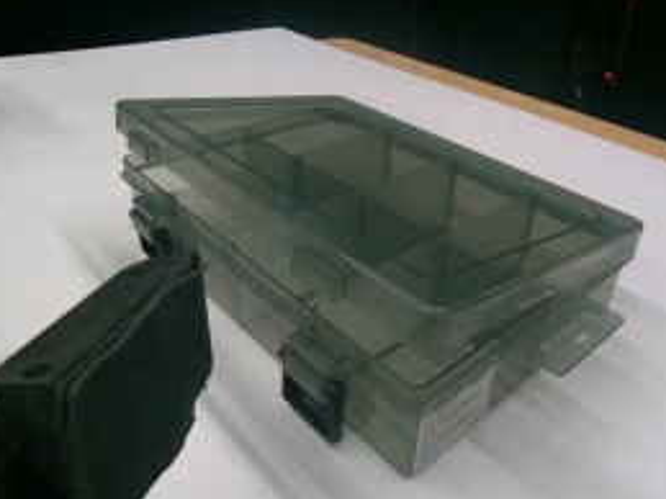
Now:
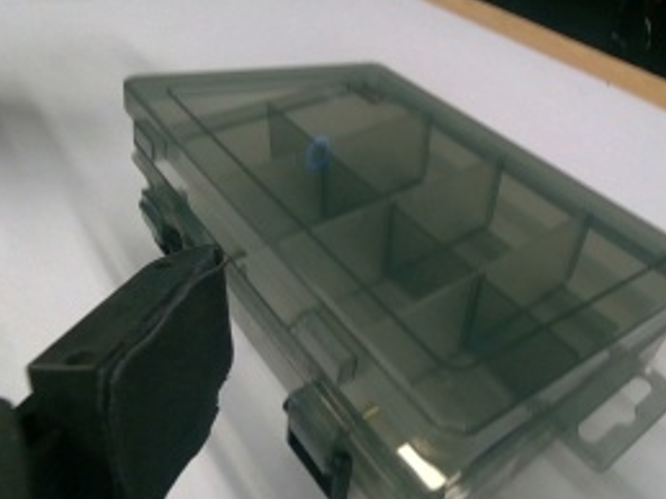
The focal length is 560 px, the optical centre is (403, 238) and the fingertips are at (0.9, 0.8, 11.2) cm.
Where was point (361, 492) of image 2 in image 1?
[353, 432]
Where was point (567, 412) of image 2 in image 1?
[529, 341]
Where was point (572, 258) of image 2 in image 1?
[525, 228]
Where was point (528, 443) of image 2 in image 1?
[498, 381]
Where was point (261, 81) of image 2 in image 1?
[240, 105]
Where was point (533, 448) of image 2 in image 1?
[502, 391]
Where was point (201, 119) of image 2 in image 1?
[188, 134]
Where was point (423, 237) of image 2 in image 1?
[392, 217]
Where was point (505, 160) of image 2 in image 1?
[457, 162]
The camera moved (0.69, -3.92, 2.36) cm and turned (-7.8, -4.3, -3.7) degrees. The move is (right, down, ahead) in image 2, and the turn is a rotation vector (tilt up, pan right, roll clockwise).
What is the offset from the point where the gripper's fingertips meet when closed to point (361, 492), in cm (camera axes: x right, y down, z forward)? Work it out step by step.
Match in image 1: (353, 432)
Lens distortion: small
With the camera's turn undone = (353, 432) rotated by (7.8, 4.3, 3.7) degrees = (387, 347)
Parallax in y = 347 - 492 = -145 px
Pixels from centre = 347 - 238 = 109 px
Depth = (focal length * move down - pixels from centre * move ahead) / parallax = (560 * (-3.92) - 109 * 2.36) / (-145) = (-2195.2 - 257.24) / (-145) = -2452.44 / (-145) = 16.9 cm
Right of the camera = (x - centre x) * depth / focal length = (361 - 403) * 16.9 / 560 = -1.3 cm
Down from the camera = (y - centre y) * depth / focal length = (492 - 238) * 16.9 / 560 = 7.7 cm
From the fingertips = (right, down, depth) - fingertips = (-1.3, 7.7, 16.9) - (0.9, 0.8, 11.2) = (-2.2, 6.9, 5.7) cm
Between the fingers? no
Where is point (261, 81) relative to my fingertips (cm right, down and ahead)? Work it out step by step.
Match in image 1: (240, 105)
Lens distortion: small
With the camera's turn undone = (240, 105) rotated by (7.8, 4.3, 3.7) degrees = (290, 15)
Parallax in y = 15 - 81 = -66 px
Pixels from centre = 15 - 238 = -223 px
Depth = (focal length * move down - pixels from centre * move ahead) / parallax = (560 * (-3.92) - (-223) * 2.36) / (-66) = (-2195.2 - (-526.28)) / (-66) = -1668.92 / (-66) = 25.3 cm
Right of the camera = (x - centre x) * depth / focal length = (261 - 403) * 25.3 / 560 = -6.4 cm
Down from the camera = (y - centre y) * depth / focal length = (81 - 238) * 25.3 / 560 = -7.1 cm
From the fingertips = (right, down, depth) - fingertips = (-6.4, -7.1, 25.3) - (0.9, 0.8, 11.2) = (-7.3, -7.9, 14.1) cm
Between the fingers? no
